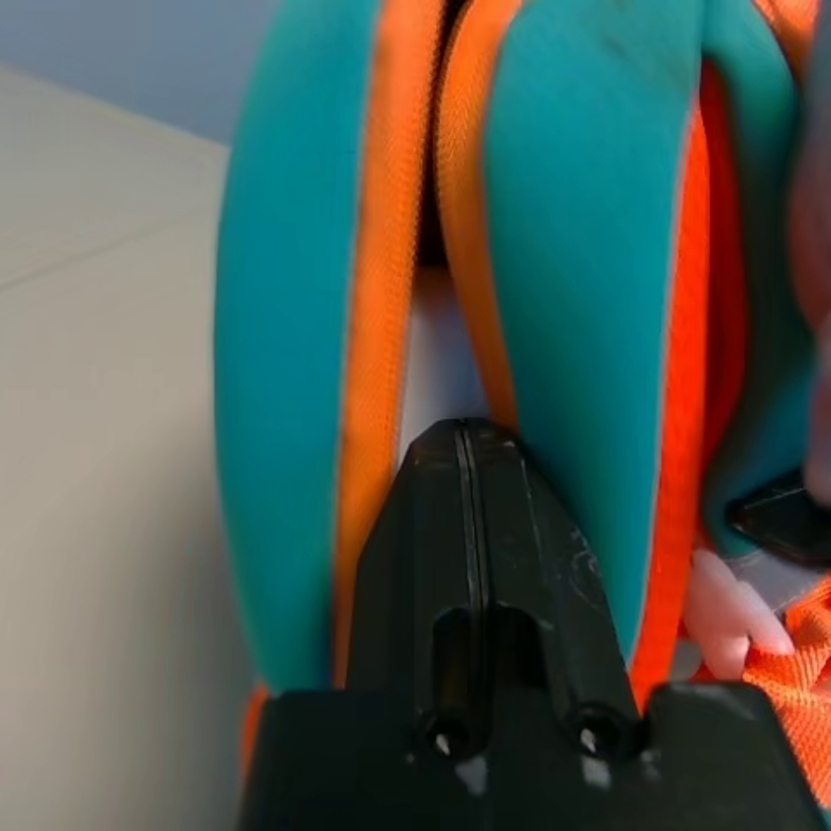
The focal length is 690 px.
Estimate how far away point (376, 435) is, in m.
0.110
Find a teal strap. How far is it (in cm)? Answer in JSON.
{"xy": [291, 212], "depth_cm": 10.4}
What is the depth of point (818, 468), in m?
0.102
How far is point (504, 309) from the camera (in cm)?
10.4
